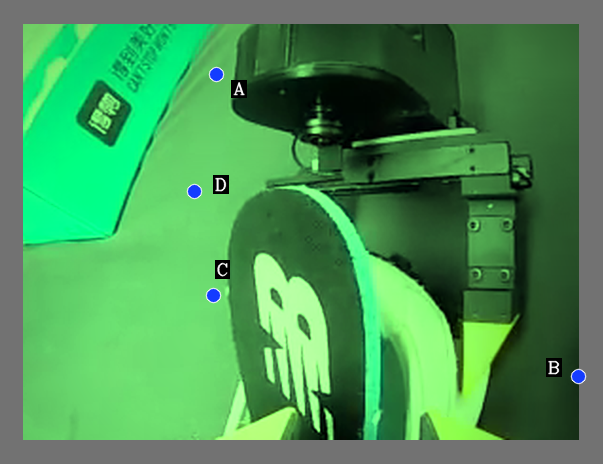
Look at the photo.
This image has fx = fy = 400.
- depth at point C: 28.3 centimeters.
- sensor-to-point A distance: 42.3 centimeters.
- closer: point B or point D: Point B.
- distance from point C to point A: 26.5 centimeters.
